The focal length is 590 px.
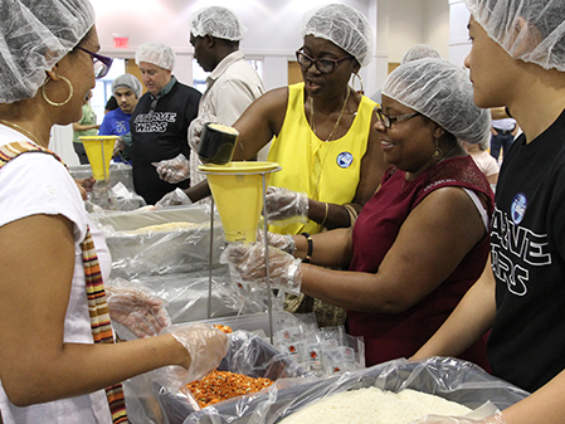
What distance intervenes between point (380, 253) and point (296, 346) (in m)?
0.35

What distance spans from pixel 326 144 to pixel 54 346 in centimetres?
149

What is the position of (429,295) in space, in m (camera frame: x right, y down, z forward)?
(0.40, 0.22, 1.59)

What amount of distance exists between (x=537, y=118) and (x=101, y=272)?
770 mm

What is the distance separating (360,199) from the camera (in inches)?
86.0

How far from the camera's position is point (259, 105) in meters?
2.29

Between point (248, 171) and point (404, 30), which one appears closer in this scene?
point (248, 171)

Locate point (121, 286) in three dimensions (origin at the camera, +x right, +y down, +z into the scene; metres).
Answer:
(-0.38, 0.18, 1.39)

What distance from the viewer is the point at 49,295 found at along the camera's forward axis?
2.58 feet

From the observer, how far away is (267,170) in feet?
4.54

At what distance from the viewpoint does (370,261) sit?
1.70m

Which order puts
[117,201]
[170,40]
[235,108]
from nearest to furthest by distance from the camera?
[235,108] → [117,201] → [170,40]

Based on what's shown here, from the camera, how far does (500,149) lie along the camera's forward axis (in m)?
6.14

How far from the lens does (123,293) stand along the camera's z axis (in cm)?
132

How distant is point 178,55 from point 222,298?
906cm

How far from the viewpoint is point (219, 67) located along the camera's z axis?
311 cm

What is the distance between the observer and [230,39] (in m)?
3.27

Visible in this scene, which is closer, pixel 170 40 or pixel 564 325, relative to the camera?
pixel 564 325

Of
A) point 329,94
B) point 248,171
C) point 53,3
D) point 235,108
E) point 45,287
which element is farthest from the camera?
point 235,108

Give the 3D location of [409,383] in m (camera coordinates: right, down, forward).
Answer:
(0.25, 0.34, 1.16)

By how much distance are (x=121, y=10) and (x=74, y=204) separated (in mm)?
9975

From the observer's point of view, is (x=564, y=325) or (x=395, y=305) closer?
(x=564, y=325)

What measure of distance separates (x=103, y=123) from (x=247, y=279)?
14.5ft
